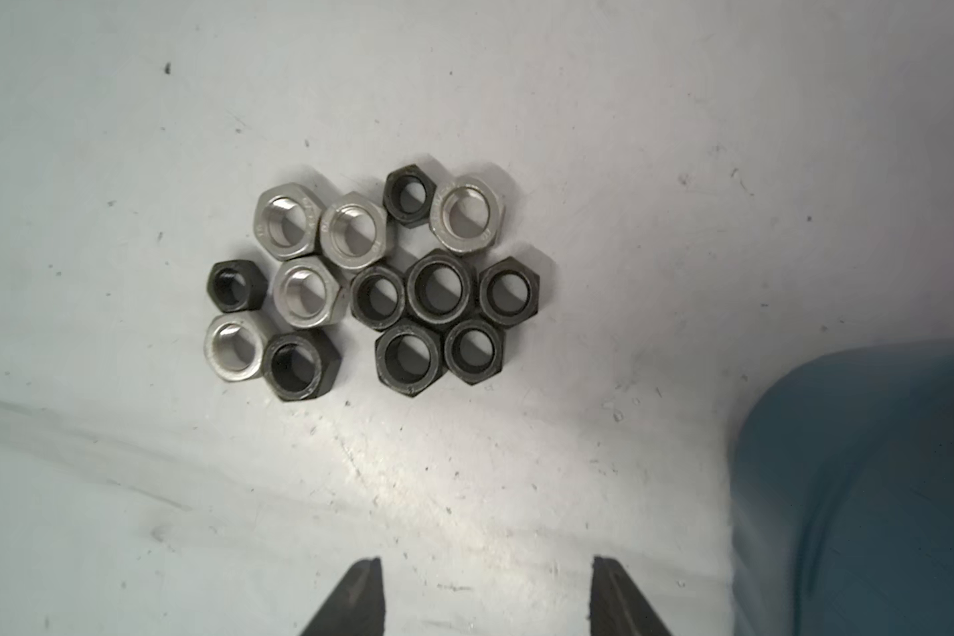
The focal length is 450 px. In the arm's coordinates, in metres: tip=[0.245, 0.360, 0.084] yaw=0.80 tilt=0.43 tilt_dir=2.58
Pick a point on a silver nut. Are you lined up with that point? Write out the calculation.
Silver nut: pixel (286, 220)
Where the gripper would land: (513, 469)
Offset right in the picture ≈ -0.083 m
Offset up in the picture ≈ 0.084 m
Picture right, in the arm's axes = (cos(yaw), sin(yaw)) = (cos(0.80), sin(0.80)) = (0.697, 0.717)
Picture up, in the arm's axes = (-sin(yaw), cos(yaw)) = (-0.717, 0.697)
Move = offset right × picture right + offset up × picture up = -0.083 × (0.697, 0.717) + 0.084 × (-0.717, 0.697) = (-0.118, -0.001) m
Target = tip + move = (0.245, 0.360) + (-0.118, -0.001) = (0.127, 0.359) m
Length of the move = √((-0.118)² + (-0.001)²) = 0.118 m
Lined up (within 0.02 m)? 0.118 ≥ 0.02, so no
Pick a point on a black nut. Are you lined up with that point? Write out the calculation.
Black nut: pixel (237, 282)
Where the gripper would land: (513, 469)
Offset right in the picture ≈ -0.104 m
Offset up in the picture ≈ 0.063 m
Picture right, in the arm's axes = (cos(yaw), sin(yaw)) = (cos(0.80), sin(0.80)) = (0.697, 0.717)
Picture up, in the arm's axes = (-sin(yaw), cos(yaw)) = (-0.717, 0.697)
Move = offset right × picture right + offset up × picture up = -0.104 × (0.697, 0.717) + 0.063 × (-0.717, 0.697) = (-0.118, -0.031) m
Target = tip + move = (0.245, 0.360) + (-0.118, -0.031) = (0.127, 0.329) m
Length of the move = √((-0.118)² + (-0.031)²) = 0.122 m
Lined up (within 0.02 m)? 0.122 ≥ 0.02, so no
